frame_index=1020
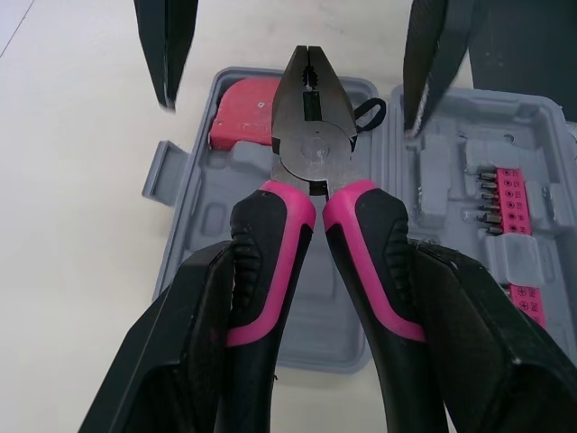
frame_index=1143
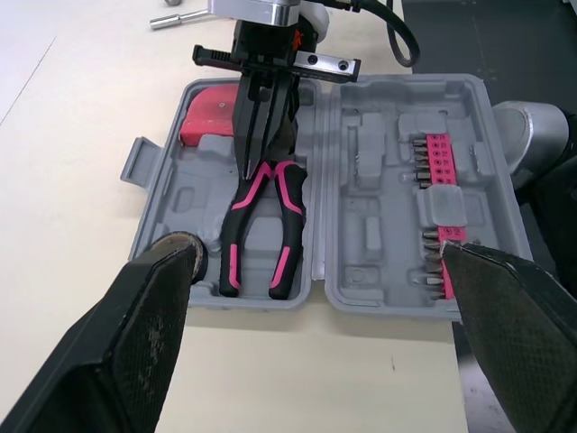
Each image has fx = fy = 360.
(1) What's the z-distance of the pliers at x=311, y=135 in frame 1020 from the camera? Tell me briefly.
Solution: Roughly 115 millimetres from the viewpoint.
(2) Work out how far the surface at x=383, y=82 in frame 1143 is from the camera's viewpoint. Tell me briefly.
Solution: It's 287 millimetres away.
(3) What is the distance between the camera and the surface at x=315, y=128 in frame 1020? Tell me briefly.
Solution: It's roughly 116 millimetres from the lens.
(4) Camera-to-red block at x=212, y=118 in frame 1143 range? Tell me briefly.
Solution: 285 millimetres or so.
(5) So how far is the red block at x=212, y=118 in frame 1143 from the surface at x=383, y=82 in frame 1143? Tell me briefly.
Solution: Close to 142 millimetres.
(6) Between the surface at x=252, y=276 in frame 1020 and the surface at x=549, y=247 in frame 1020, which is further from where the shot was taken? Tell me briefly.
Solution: The farther one is the surface at x=549, y=247 in frame 1020.
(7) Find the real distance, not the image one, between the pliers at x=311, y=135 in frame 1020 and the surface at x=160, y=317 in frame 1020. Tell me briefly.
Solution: I'd say 75 millimetres.
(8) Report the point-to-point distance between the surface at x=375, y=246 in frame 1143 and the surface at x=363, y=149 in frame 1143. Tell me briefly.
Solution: 73 millimetres or so.
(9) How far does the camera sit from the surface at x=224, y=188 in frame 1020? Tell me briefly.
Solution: 229 millimetres from the camera.
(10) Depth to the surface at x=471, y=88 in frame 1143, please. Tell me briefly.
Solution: It's roughly 273 millimetres from the lens.
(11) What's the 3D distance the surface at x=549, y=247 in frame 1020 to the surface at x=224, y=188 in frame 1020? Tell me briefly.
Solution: About 205 millimetres, straight-line.
